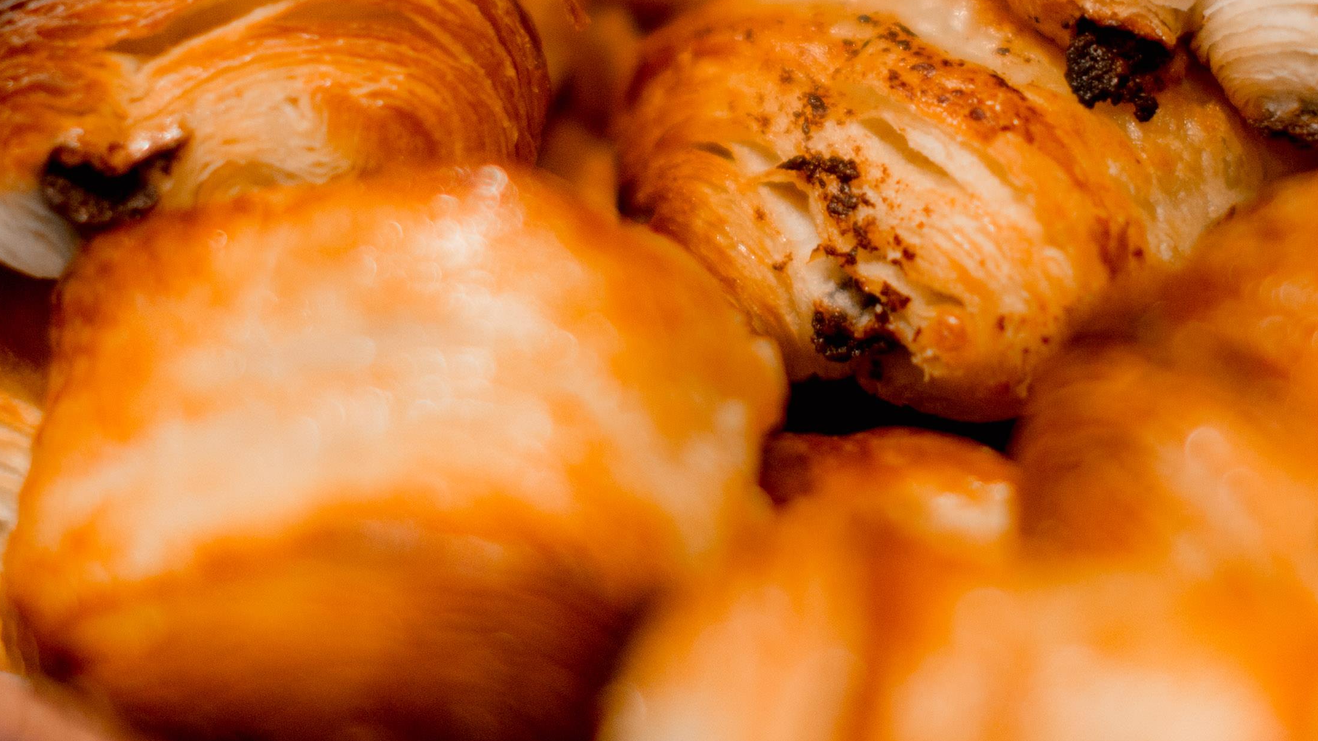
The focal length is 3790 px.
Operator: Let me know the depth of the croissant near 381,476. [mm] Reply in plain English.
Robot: I'd say 348 millimeters.
